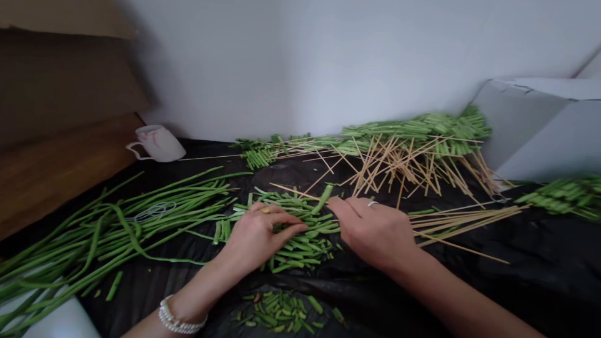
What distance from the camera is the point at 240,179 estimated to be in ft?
1.60

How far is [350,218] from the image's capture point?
0.20 meters

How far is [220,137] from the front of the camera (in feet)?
2.08

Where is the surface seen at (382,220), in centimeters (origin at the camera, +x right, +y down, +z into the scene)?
(8.5, 7.0, 19.7)

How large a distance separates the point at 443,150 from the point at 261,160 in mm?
433

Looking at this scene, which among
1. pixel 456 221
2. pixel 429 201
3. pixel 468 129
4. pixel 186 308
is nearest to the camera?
pixel 186 308

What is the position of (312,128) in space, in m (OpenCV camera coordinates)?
(0.039, -0.167, 0.628)

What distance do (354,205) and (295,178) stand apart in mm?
269

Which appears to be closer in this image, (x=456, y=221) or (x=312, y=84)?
(x=456, y=221)

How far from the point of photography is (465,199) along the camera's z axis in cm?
38.7

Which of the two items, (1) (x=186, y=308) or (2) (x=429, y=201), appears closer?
(1) (x=186, y=308)

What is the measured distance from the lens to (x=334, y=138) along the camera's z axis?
1.843 feet

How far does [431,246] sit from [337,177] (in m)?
0.26

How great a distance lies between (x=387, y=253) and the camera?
0.628ft

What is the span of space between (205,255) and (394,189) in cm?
39.7

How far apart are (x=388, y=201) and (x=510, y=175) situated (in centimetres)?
25.9

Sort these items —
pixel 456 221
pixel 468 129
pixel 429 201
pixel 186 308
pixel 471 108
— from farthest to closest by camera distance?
pixel 471 108 > pixel 468 129 > pixel 429 201 > pixel 456 221 > pixel 186 308

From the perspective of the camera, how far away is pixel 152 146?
1.729 ft

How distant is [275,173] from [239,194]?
11.8 cm

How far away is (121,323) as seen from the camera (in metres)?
0.22

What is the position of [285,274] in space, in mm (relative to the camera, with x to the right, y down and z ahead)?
(-22, 198, 265)

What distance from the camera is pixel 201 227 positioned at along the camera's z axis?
350 millimetres
